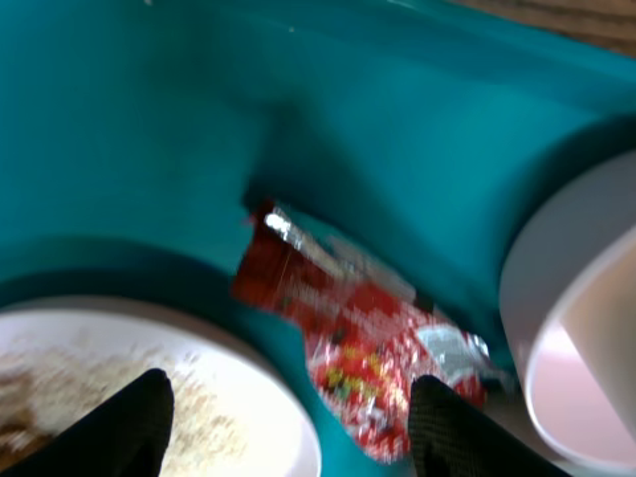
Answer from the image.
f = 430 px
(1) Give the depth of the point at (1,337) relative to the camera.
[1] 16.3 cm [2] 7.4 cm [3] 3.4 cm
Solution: [1]
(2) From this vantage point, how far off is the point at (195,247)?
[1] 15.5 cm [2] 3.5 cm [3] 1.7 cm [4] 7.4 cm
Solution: [1]
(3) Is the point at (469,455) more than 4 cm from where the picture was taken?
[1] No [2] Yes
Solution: [2]
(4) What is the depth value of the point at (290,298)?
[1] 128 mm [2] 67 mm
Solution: [1]
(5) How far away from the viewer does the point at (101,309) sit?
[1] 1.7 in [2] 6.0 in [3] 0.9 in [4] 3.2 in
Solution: [2]
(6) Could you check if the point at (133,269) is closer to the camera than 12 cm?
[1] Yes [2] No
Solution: [2]
